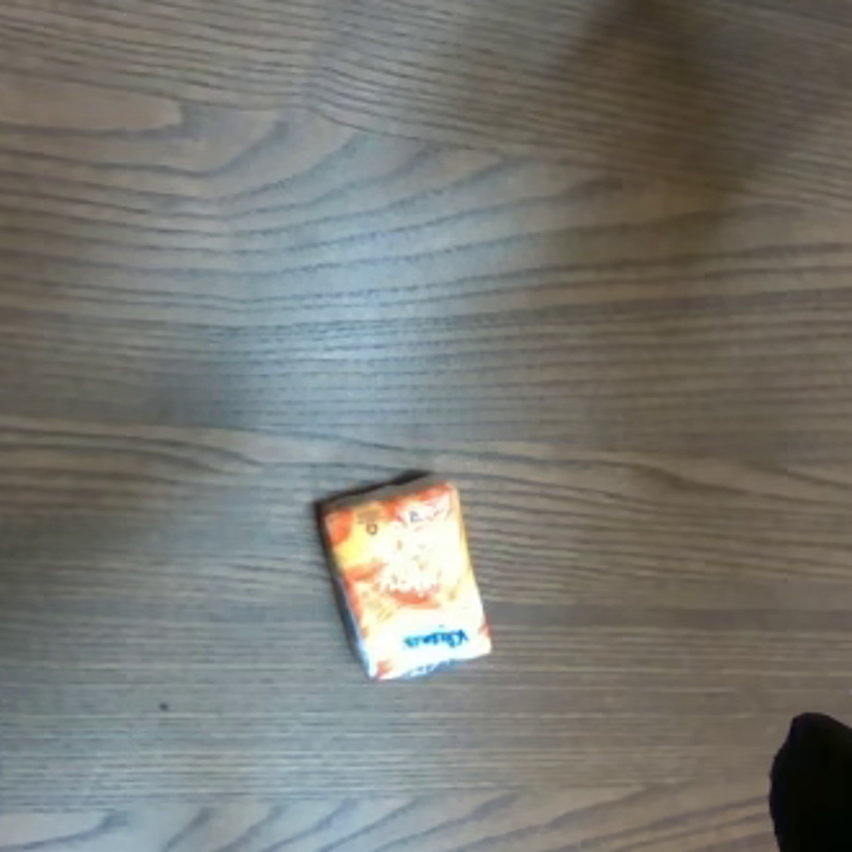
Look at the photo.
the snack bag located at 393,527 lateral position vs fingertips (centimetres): 0.6 right
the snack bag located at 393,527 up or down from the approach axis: down
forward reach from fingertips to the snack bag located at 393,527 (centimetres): 20.8
